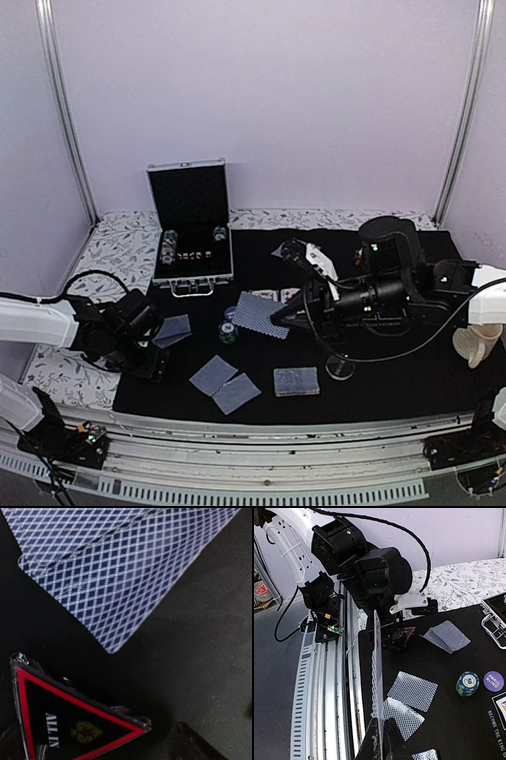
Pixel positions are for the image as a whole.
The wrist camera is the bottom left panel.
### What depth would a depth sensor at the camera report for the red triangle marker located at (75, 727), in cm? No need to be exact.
about 8 cm

